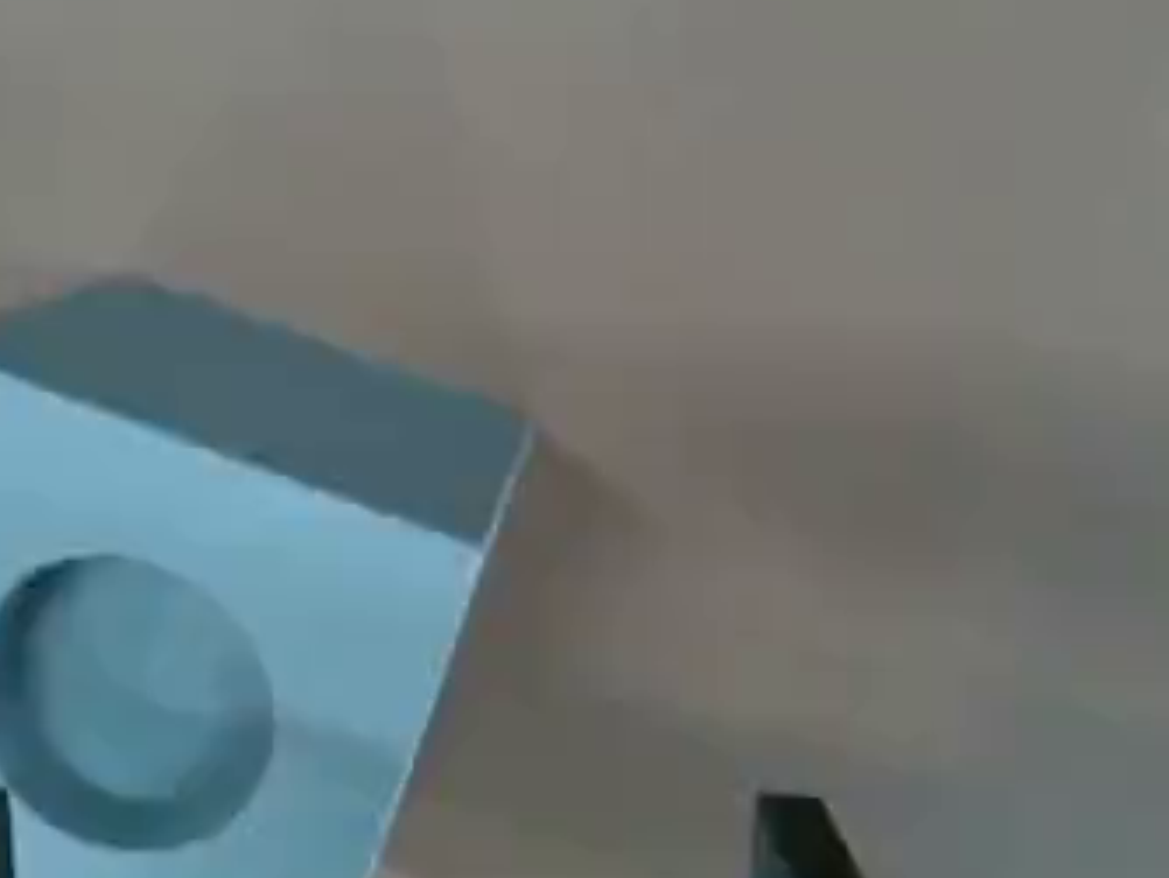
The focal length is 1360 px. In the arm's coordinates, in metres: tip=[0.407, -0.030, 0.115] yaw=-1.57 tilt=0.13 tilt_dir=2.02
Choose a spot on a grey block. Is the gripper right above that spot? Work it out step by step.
Grey block: pixel (124, 697)
Where the gripper would land: (445, 675)
Offset right in the picture ~ -0.056 m
Offset up in the picture ~ -0.014 m
Picture right, in the arm's axes = (cos(yaw), sin(yaw)) = (cos(-1.57), sin(-1.57)) = (0.001, -1.000)
Picture up, in the arm's axes = (-sin(yaw), cos(yaw)) = (1.000, 0.001)
Move = offset right * picture right + offset up * picture up = -0.056 * (0.001, -1.000) + (-0.014) * (1.000, 0.001) = (-0.014, 0.056) m
Goal = tip + move = (0.407, -0.030) + (-0.014, 0.056) = (0.393, 0.026) m
Length of the move = sqrt((-0.014)**2 + 0.056**2) = 0.058 m
Lined up (within 0.02 m)? 0.058 >= 0.02, so no
